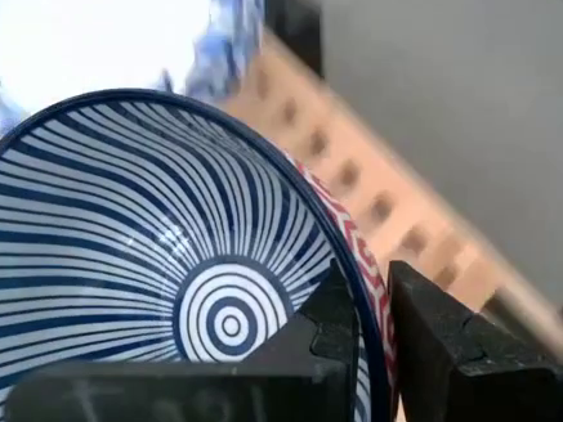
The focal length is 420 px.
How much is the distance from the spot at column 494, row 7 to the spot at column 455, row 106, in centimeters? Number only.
40.6
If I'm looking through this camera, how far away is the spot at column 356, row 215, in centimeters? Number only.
23.8
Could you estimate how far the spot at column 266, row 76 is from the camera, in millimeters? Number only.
264
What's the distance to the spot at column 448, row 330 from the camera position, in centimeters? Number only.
6.6
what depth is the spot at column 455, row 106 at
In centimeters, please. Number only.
120.7
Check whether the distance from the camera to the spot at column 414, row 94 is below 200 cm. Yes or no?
yes
